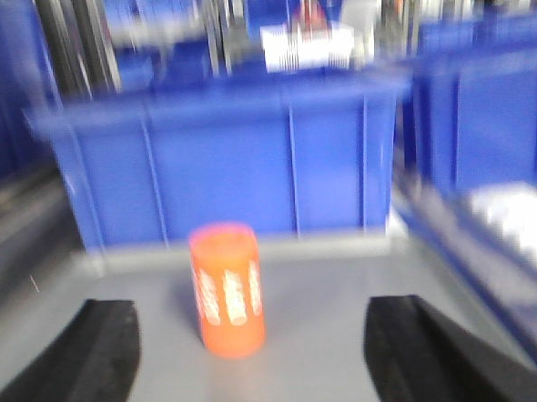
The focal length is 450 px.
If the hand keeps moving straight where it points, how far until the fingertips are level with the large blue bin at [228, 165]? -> 32.2 cm
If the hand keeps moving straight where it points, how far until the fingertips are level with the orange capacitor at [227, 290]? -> 15.0 cm
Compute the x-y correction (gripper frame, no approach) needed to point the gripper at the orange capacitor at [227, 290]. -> left by 1.0 cm, then down by 8.6 cm
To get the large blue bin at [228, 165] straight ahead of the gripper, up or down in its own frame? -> down
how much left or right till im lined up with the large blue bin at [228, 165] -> left by 1.3 cm
